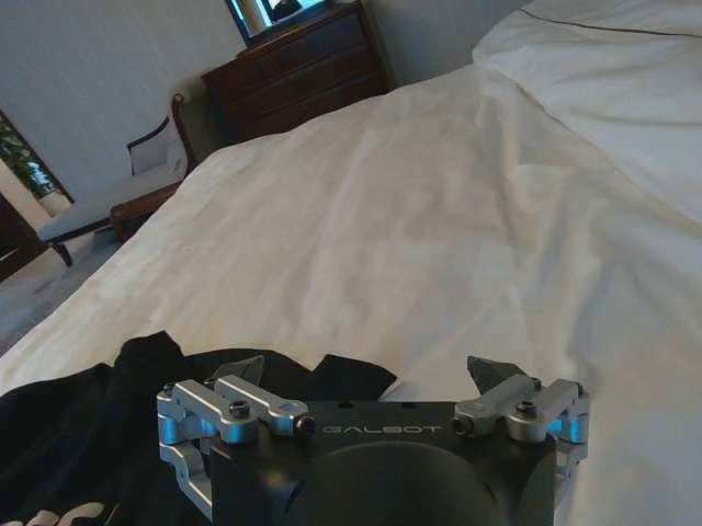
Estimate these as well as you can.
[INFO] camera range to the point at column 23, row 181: 4.66 m
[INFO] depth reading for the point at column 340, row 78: 2.75 m
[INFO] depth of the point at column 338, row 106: 2.84 m
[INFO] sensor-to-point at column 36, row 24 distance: 3.27 m
